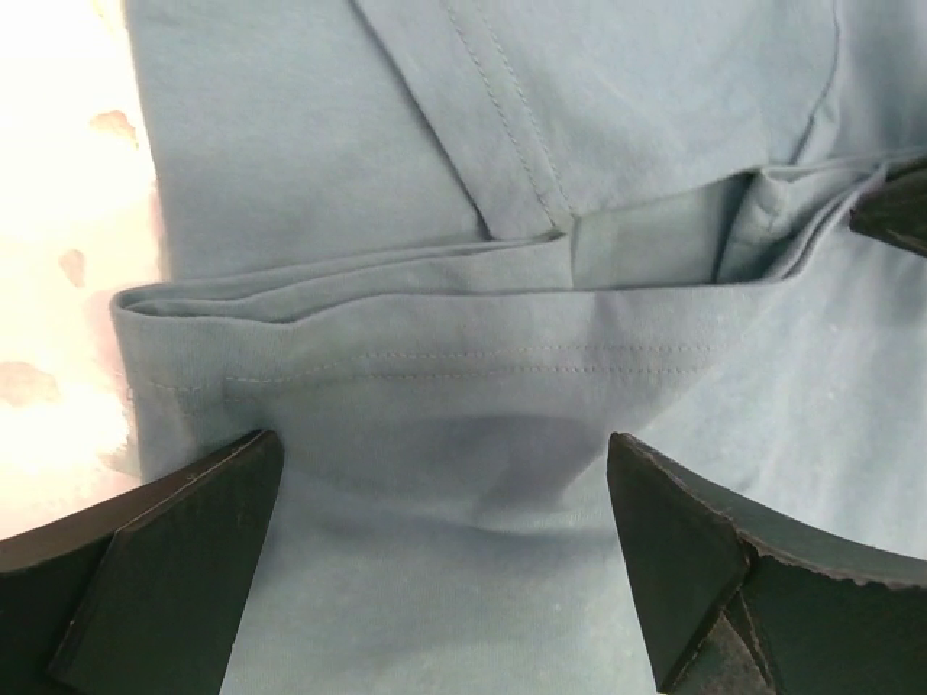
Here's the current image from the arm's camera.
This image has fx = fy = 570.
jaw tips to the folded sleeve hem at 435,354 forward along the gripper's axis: 2 centimetres
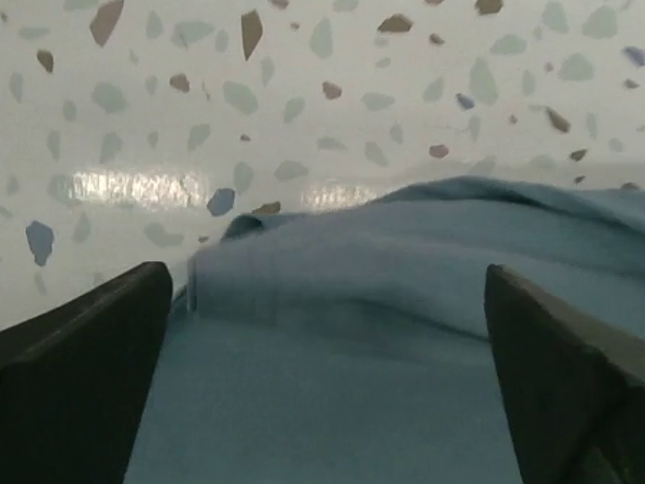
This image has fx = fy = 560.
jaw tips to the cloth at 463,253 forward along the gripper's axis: 7 centimetres
